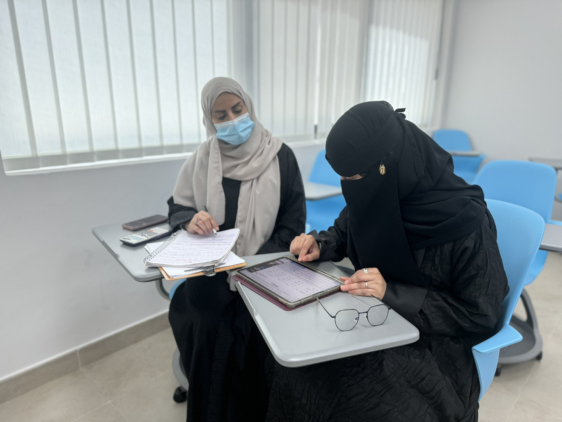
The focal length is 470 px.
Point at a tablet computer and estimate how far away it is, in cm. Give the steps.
Position in the image: (290, 281)
Endpoints: (236, 273), (338, 287)
Apparent span = sqrt((338 - 236)^2 + (287 - 273)^2) = 103 px
Physical span: about 24.9 cm
Depth = focal length * physical span / apparent span = 470 * 24.9 / 103 = 113.6 cm
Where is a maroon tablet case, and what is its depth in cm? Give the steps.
Position in the image: (268, 296)
Endpoints: (232, 277), (338, 292)
Apparent span = sqrt((338 - 232)^2 + (292 - 277)^2) = 107 px
Physical span: about 24.4 cm
Depth = focal length * physical span / apparent span = 470 * 24.4 / 107 = 107.2 cm
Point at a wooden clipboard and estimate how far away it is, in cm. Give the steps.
Position in the image: (200, 272)
Endpoints: (163, 276), (244, 265)
Apparent span = sqrt((244 - 163)^2 + (276 - 265)^2) = 82 px
Physical span: about 19.4 cm
Depth = focal length * physical span / apparent span = 470 * 19.4 / 82 = 111.2 cm
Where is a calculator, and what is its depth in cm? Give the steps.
Position in the image: (145, 236)
Endpoints: (121, 241), (171, 230)
Apparent span = sqrt((171 - 121)^2 + (241 - 230)^2) = 51 px
Physical span: about 15.6 cm
Depth = focal length * physical span / apparent span = 470 * 15.6 / 51 = 143.8 cm
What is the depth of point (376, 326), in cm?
96.3
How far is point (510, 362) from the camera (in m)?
1.763
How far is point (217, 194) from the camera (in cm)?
159.8
